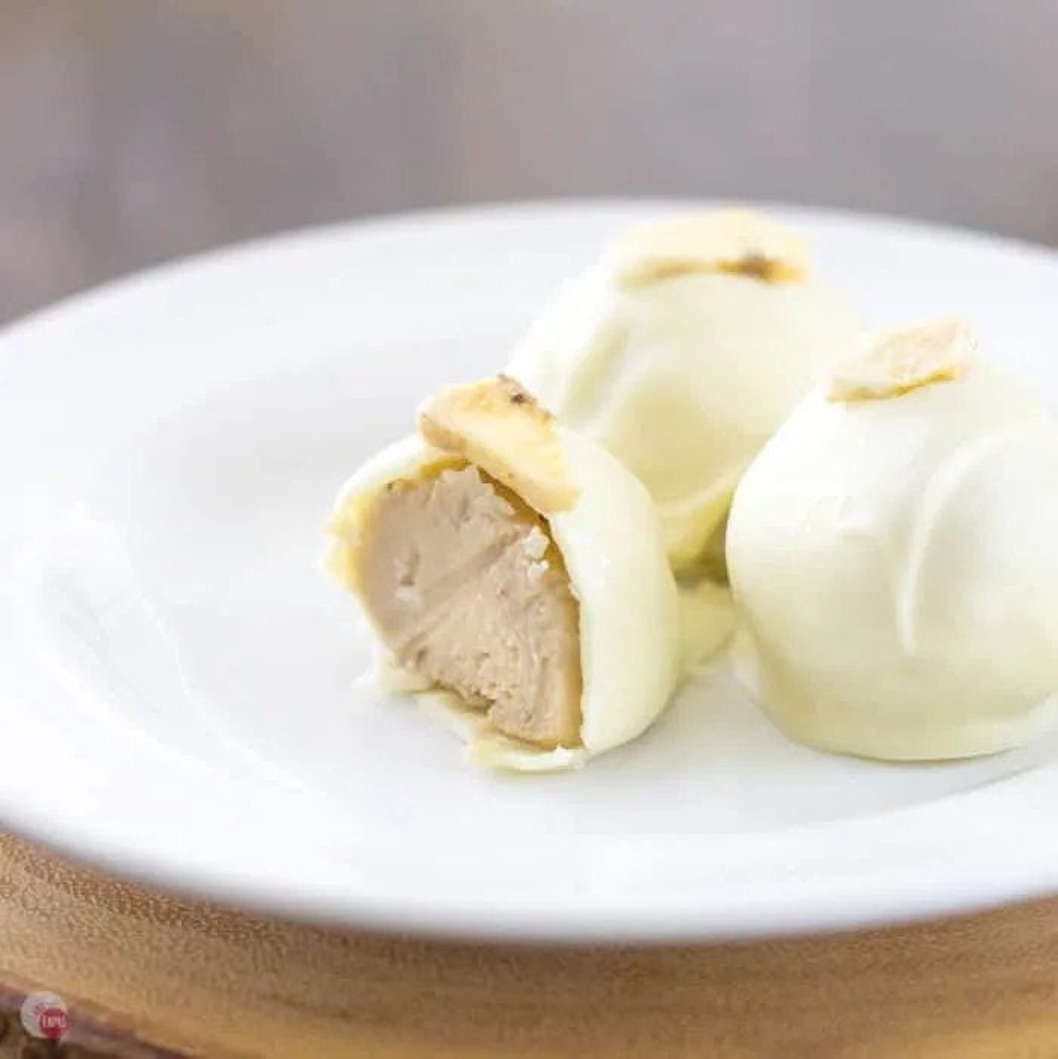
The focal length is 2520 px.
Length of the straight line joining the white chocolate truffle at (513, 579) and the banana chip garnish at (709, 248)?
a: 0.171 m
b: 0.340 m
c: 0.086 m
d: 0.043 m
d
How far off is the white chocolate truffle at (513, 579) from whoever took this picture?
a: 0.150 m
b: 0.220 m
b
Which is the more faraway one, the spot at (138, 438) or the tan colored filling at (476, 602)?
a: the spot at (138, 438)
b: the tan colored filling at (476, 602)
a
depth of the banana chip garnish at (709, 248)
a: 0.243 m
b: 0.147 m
a
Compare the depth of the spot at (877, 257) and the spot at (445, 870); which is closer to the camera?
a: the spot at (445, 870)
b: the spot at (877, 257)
a
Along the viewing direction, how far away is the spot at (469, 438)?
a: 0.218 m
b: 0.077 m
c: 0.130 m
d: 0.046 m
a
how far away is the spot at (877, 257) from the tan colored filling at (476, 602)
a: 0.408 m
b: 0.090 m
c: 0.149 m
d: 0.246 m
b
